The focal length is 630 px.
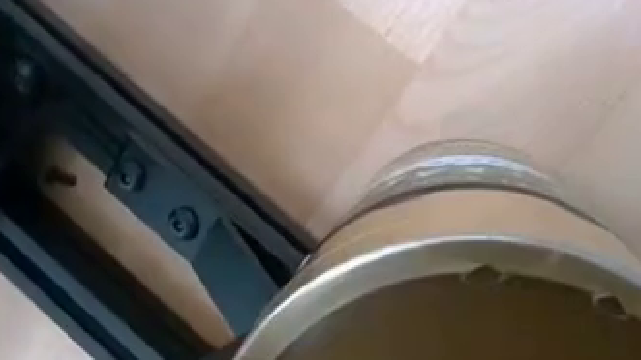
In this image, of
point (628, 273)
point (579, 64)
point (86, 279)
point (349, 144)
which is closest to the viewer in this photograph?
point (628, 273)

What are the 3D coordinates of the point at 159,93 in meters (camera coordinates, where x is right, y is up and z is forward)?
(-0.049, 0.026, 0.205)

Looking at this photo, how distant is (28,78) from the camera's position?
193 millimetres

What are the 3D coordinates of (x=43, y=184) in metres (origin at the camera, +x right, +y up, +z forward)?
(-0.095, -0.002, 0.227)

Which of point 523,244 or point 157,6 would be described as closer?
point 523,244

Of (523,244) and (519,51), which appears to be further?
(519,51)

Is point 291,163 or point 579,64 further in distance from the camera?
point 291,163

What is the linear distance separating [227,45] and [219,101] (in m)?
0.02

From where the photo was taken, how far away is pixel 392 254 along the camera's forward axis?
64 millimetres

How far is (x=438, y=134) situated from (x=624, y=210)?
0.05 meters

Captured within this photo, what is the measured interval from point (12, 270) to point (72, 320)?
2.7cm

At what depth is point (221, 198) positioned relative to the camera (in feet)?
0.58

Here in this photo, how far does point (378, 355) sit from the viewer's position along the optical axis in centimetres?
6.7

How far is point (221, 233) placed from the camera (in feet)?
0.55

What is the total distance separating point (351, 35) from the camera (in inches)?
6.97

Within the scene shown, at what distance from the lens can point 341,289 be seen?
2.58 inches

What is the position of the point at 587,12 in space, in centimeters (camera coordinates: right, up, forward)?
(6.5, 4.1, 15.2)

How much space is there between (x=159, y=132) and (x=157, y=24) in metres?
0.04

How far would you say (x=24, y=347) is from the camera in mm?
246

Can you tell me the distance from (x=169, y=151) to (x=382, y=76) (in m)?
0.06

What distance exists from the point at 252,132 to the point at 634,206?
110mm

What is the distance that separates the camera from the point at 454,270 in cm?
6.3

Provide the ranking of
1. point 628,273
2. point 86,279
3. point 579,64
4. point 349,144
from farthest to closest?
1. point 86,279
2. point 349,144
3. point 579,64
4. point 628,273
